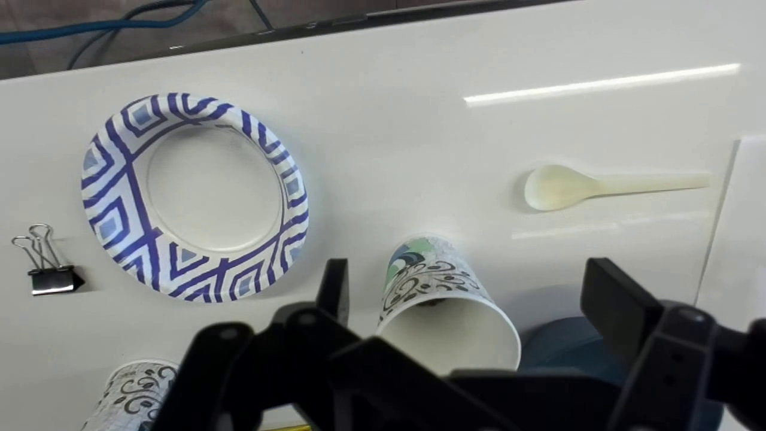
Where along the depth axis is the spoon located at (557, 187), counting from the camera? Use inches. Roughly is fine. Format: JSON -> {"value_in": 13}
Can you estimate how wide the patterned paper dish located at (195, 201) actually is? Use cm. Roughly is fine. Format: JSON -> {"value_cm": 15}
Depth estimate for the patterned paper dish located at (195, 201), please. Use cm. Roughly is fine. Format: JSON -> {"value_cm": 33}
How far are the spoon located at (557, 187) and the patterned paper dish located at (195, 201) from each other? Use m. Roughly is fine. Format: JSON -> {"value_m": 0.27}
